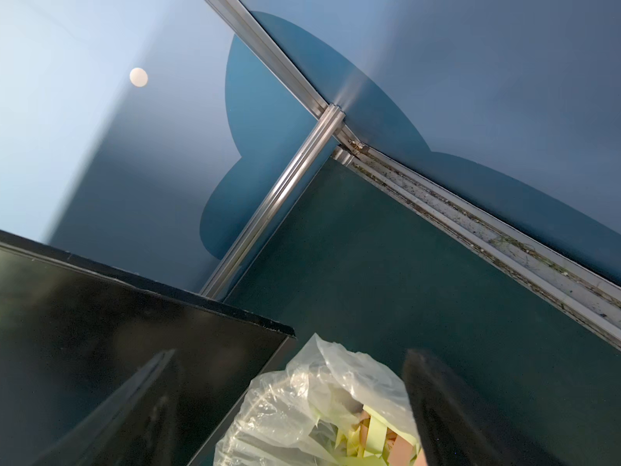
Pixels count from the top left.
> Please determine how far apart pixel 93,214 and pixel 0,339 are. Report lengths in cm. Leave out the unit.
35
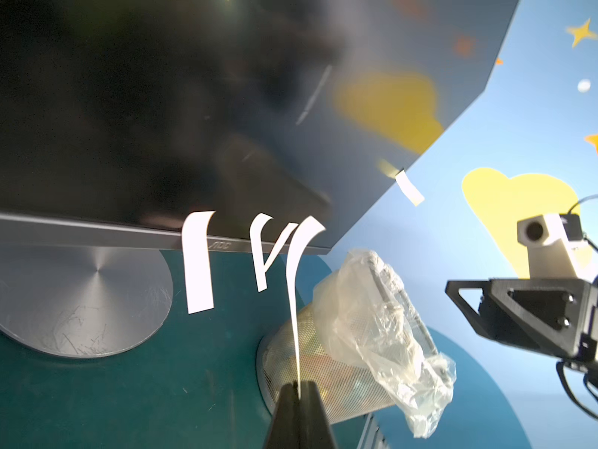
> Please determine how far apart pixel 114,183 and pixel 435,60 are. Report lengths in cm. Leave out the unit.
25
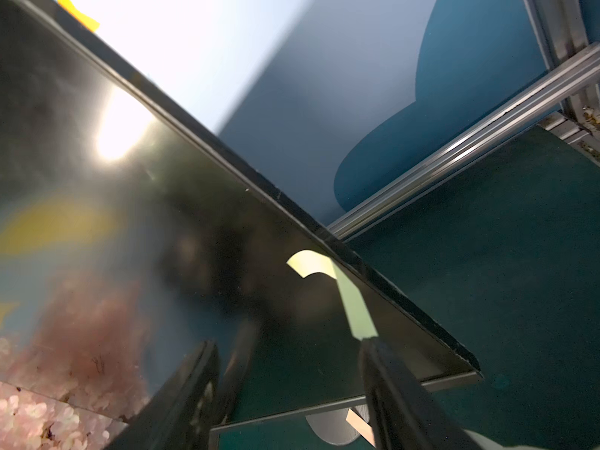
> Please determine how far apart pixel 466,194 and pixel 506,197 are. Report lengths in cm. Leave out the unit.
6
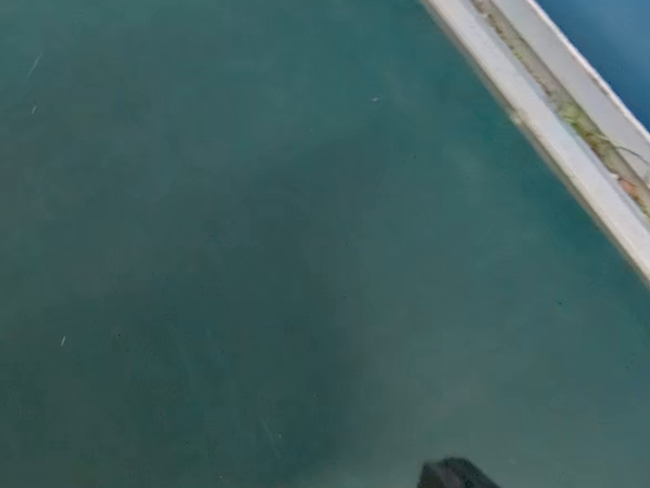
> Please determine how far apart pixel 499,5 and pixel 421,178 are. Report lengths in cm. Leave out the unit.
10
